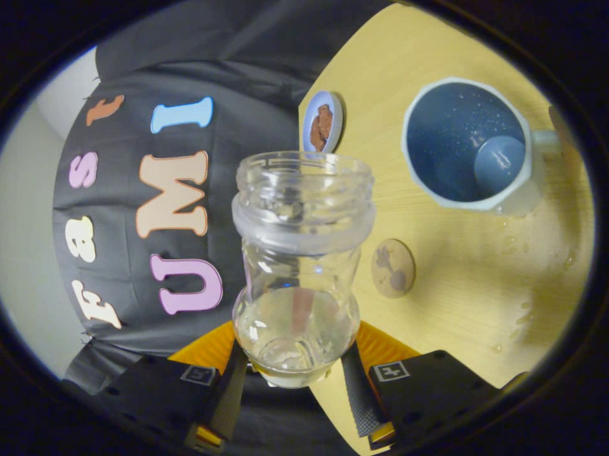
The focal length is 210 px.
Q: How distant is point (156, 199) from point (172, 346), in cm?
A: 69.0
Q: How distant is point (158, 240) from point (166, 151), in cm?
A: 35.8
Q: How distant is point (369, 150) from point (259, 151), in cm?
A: 46.5
